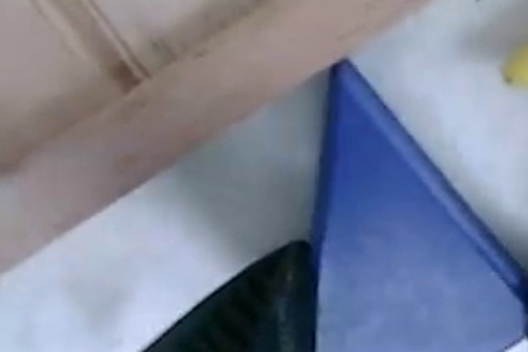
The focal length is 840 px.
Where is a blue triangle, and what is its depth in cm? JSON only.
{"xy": [423, 291], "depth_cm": 12.3}
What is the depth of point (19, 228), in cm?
12.0
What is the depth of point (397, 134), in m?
0.115
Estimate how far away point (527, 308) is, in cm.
12.4
